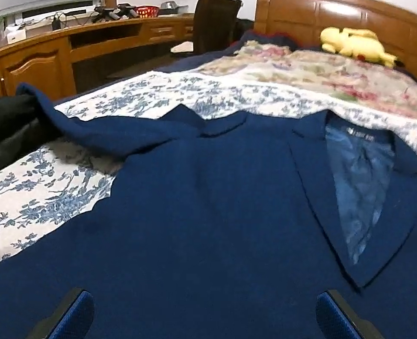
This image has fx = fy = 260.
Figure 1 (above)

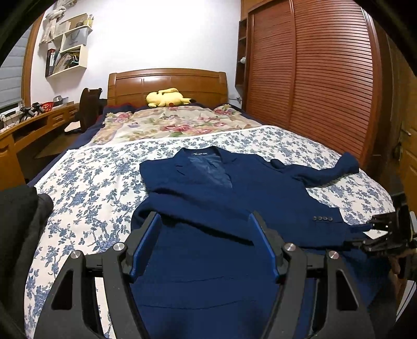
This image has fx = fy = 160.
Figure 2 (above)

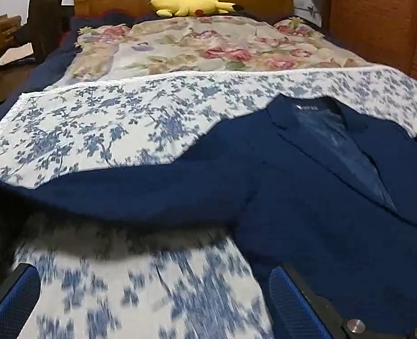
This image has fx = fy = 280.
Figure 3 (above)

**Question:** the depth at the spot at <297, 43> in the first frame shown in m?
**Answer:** 1.59 m

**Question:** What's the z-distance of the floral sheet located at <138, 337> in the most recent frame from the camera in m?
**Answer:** 0.18 m

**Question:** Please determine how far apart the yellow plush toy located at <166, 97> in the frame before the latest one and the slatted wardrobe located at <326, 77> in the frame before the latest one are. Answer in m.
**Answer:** 1.44 m

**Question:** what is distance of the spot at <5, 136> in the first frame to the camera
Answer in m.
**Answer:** 0.30 m

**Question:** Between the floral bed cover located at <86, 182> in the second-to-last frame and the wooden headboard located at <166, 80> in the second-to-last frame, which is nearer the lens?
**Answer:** the floral bed cover

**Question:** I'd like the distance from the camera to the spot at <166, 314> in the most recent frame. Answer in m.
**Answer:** 0.20 m

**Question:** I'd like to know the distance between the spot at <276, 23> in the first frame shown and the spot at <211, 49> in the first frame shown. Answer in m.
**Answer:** 0.59 m

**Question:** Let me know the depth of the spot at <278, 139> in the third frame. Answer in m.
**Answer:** 0.41 m

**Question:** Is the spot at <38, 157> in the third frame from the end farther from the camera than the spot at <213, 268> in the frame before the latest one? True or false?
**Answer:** true

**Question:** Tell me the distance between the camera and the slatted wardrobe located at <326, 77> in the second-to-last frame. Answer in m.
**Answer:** 0.67 m

